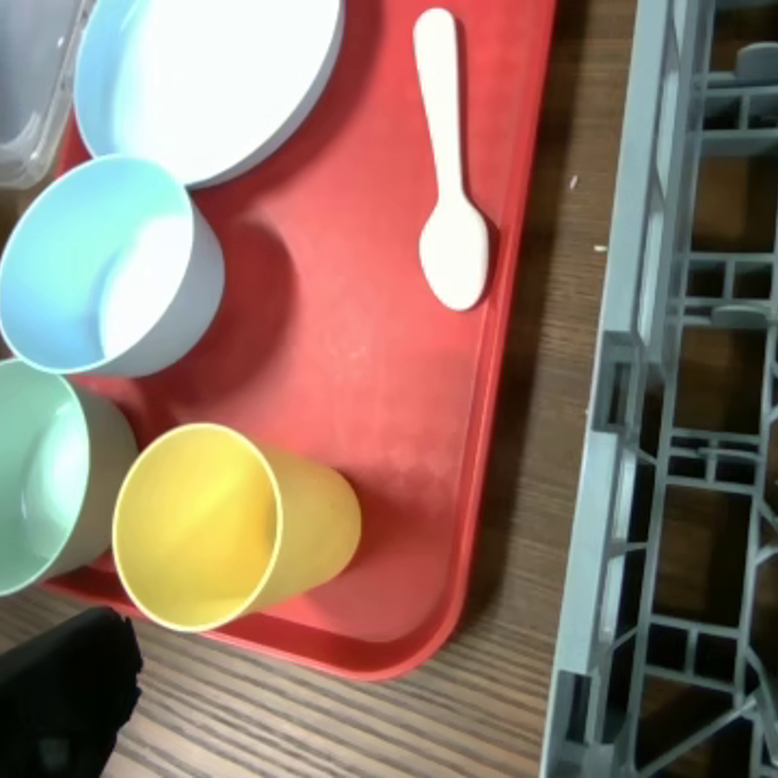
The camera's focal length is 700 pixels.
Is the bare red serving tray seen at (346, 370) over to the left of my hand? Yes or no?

yes

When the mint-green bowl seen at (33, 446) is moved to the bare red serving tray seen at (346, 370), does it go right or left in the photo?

right

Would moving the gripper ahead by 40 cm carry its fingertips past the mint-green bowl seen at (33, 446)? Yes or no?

yes

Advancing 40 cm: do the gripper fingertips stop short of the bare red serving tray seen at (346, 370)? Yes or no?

no

